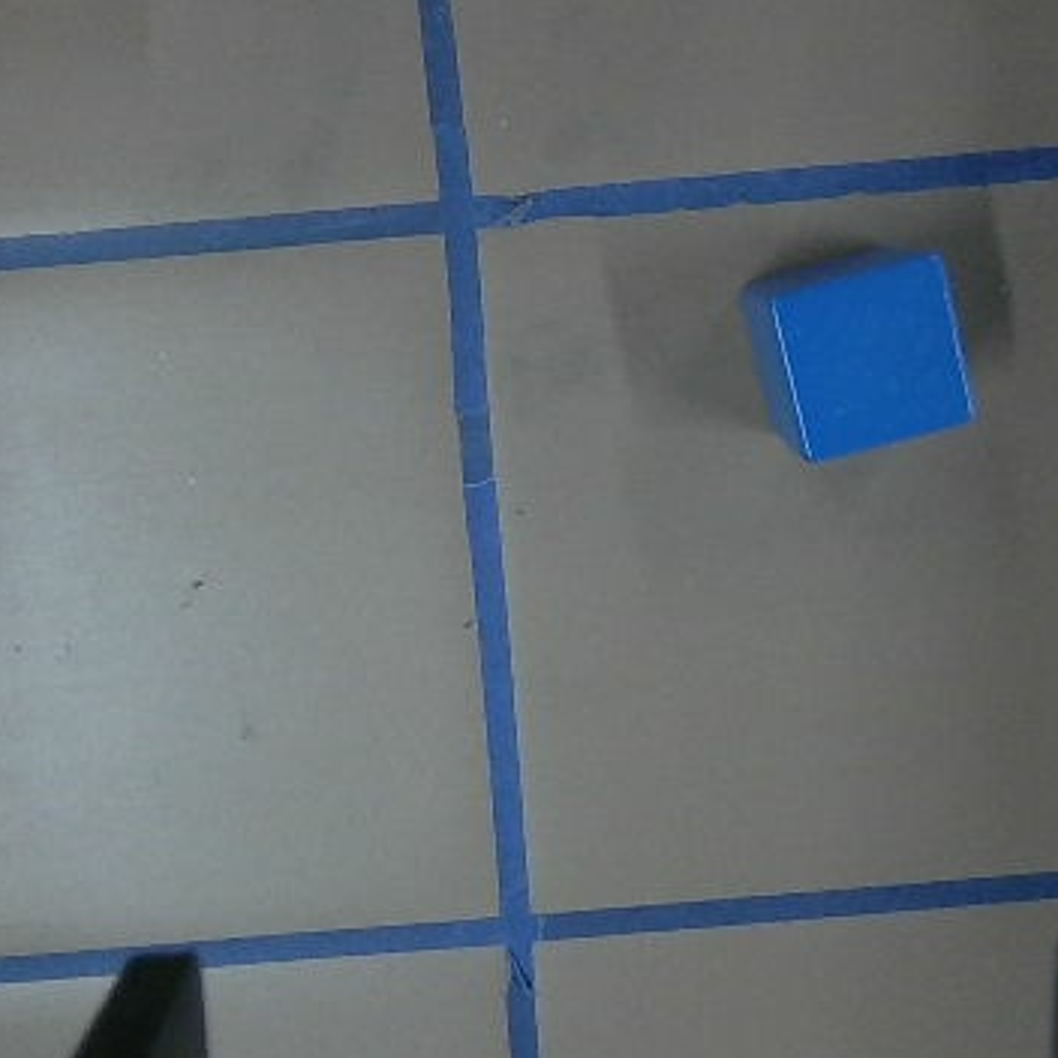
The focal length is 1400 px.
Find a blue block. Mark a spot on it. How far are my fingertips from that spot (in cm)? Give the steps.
Where the fingertips would meet: pixel (620, 975), depth ≈ 16.0 cm
Blue block: pixel (855, 338), depth ≈ 38.6 cm
Forward = object depth - fingertip depth = 38.6 - 16.0 = 22.6 cm
Right of the fingertips ≈ 8.1 cm
Down from the fingertips ≈ -9.5 cm
Distance = sqrt(forward^2 + right^2 + down^2) = sqrt(22.6^2 + 8.1^2 + (-9.5)^2) = 25.8 cm
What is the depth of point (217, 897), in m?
0.471
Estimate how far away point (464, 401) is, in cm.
43.9
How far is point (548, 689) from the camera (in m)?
0.458
